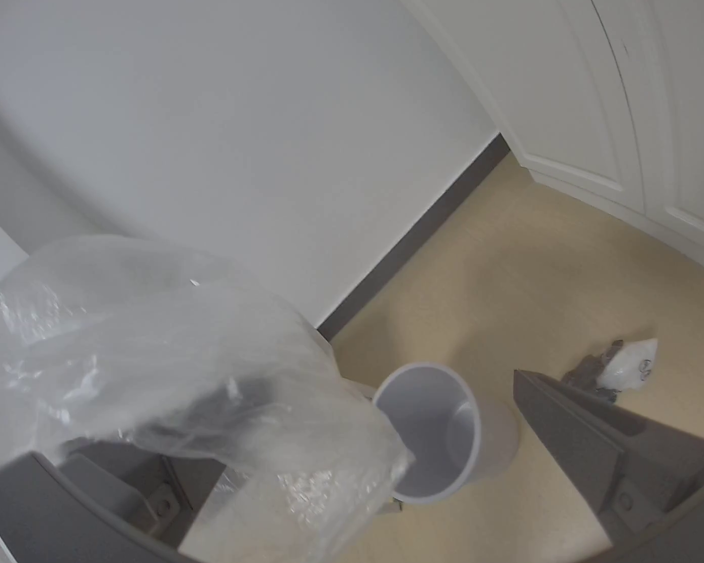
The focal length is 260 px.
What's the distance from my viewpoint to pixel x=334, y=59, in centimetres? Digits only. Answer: 56.8
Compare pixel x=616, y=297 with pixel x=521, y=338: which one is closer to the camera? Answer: pixel x=616, y=297
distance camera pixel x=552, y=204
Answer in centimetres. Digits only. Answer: 58.1
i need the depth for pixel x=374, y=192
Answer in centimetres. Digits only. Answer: 81.4
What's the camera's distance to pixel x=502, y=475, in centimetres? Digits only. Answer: 41.7
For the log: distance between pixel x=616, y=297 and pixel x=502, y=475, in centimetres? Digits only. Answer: 43.6
